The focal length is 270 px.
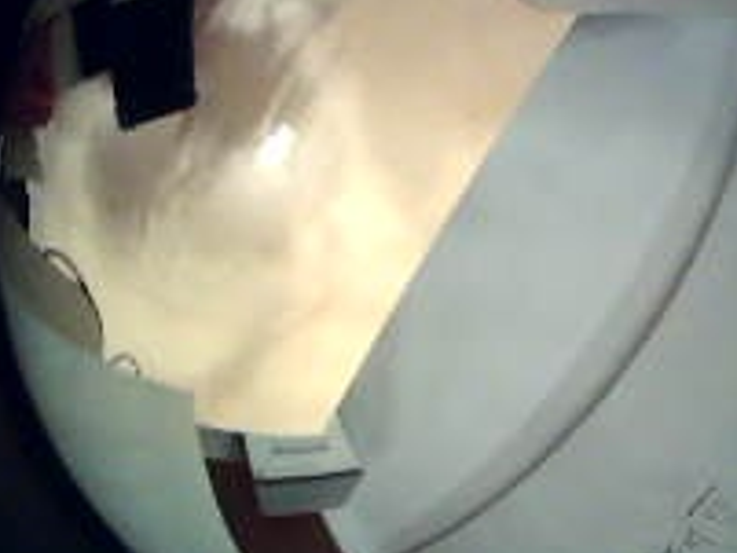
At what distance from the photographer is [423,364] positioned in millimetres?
874

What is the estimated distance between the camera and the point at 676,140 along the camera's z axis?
26.1 cm

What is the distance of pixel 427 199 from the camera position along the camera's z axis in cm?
22.5

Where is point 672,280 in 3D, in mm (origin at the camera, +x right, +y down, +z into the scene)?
(532, 51, 302)

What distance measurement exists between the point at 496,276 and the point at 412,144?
1.841ft

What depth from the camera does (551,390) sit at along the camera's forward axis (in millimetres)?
514

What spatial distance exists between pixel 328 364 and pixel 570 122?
28.72 inches

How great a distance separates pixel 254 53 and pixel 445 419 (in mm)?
888

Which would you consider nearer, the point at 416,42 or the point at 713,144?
the point at 416,42

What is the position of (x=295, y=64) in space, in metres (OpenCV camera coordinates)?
(-0.057, -0.121, 0.144)

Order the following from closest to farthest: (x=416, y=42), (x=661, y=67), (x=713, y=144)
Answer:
(x=416, y=42), (x=713, y=144), (x=661, y=67)

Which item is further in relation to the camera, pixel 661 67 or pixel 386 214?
pixel 661 67

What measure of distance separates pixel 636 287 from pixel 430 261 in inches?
23.87

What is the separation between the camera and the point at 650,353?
0.332 metres

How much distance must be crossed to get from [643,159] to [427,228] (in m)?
0.535

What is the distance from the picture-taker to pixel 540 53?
159mm

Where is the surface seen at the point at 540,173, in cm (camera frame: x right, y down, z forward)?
(41.9, -24.8, 55.7)

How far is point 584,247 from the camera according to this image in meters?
0.459

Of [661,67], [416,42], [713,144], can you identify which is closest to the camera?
[416,42]

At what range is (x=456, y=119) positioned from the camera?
0.186 m

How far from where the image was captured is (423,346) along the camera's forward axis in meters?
0.879

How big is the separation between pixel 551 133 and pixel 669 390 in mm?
669

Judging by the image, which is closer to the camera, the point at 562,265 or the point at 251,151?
the point at 251,151
